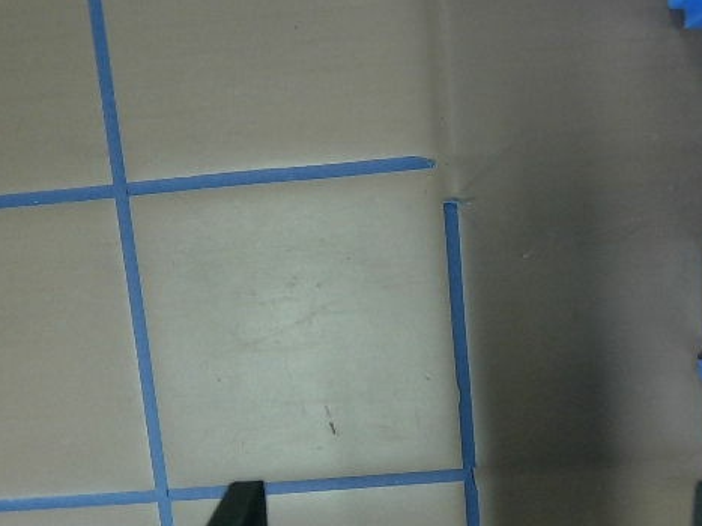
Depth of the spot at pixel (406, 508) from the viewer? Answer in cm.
53.0cm
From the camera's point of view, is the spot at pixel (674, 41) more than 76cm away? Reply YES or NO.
NO
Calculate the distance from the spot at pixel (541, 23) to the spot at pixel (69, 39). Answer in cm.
33.5cm
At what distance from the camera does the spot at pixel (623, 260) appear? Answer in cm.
48.8cm
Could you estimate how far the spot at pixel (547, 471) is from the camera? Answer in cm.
51.3cm
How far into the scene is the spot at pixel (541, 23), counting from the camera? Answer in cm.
47.6cm
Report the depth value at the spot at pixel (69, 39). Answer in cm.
51.7cm
